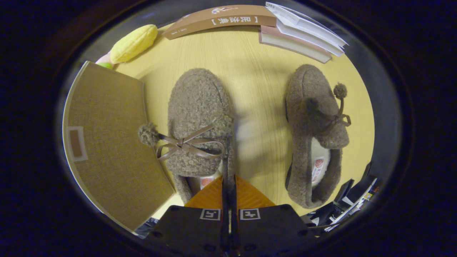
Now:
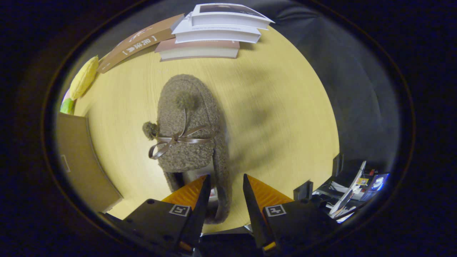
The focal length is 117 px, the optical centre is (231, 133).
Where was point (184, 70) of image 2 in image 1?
[284, 59]
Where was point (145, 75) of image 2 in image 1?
[243, 50]
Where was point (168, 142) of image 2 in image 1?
moved
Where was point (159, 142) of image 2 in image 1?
moved
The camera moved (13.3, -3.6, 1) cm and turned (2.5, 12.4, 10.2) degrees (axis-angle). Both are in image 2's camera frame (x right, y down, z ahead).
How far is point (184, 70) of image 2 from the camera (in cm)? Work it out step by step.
In image 1: (284, 59)
Lens distortion: too large to triangulate
Depth by eye ≈ 18.2 cm
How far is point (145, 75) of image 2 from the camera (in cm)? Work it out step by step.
In image 1: (243, 50)
Lens distortion: too large to triangulate
Depth by eye ≈ 16.7 cm
